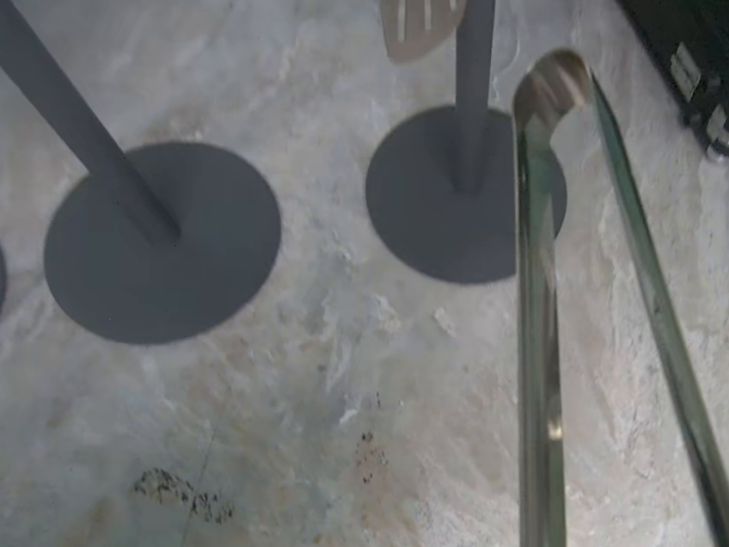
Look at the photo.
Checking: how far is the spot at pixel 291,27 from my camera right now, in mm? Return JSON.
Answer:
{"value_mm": 509}
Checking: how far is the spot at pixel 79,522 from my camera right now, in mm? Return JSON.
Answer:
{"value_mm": 350}
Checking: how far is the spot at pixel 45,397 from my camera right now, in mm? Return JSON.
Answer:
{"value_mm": 387}
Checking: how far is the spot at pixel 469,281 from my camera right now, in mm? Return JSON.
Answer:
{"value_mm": 384}
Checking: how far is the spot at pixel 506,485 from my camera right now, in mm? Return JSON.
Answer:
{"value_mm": 317}
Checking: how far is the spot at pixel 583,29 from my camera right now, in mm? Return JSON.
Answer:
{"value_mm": 478}
